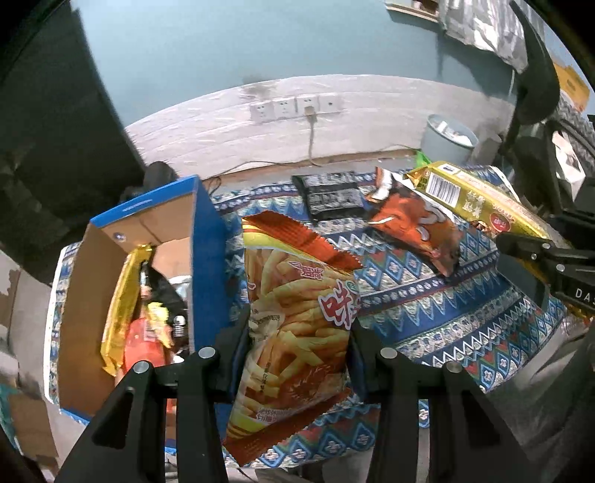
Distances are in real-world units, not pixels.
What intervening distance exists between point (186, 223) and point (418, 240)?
0.338 metres

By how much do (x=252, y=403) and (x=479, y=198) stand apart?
19.6cm

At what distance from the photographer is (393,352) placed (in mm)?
74

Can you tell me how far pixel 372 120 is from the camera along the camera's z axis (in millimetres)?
800

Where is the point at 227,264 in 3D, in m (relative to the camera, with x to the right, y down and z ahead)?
(-0.098, 0.020, 0.315)

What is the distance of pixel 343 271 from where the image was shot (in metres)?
0.100

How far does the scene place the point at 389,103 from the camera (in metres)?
0.729

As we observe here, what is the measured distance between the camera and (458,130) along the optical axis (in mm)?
682

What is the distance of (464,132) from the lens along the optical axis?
671 mm

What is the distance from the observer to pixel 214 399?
62 millimetres

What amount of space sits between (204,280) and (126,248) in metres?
0.253

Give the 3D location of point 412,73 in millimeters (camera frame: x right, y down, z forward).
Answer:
(456, -696, 601)

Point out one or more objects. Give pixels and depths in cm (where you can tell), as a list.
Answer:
- orange chip bag (413, 223): 26.1 cm
- blue cardboard box (205, 268): 22.7 cm
- black packet (331, 195): 32.9 cm
- plugged cable (311, 116)

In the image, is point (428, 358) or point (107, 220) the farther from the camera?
point (107, 220)

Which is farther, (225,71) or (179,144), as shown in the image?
(179,144)

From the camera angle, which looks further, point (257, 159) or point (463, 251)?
point (257, 159)

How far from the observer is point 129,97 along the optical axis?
51.2 centimetres
